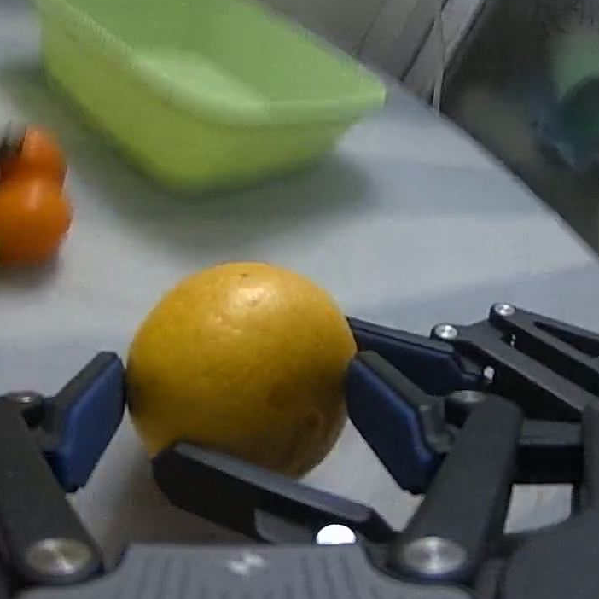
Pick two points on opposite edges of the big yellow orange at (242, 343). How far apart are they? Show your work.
Real span ≈ 4.5 cm
Edge pixels: (229, 454), (253, 262)
Apparent span = √((253 − 229)² + (454 − 262)²) = 193 px
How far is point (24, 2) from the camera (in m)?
0.431
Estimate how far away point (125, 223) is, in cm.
26.6
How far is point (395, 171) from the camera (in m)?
0.417
